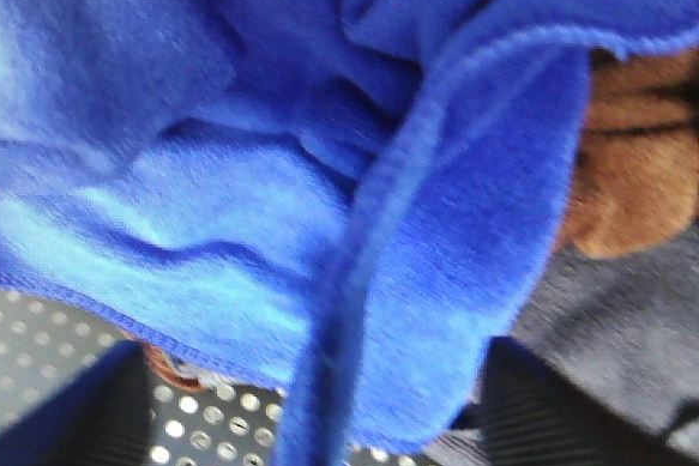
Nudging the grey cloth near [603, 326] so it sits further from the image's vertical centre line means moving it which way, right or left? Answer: right
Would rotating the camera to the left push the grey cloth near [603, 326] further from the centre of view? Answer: yes
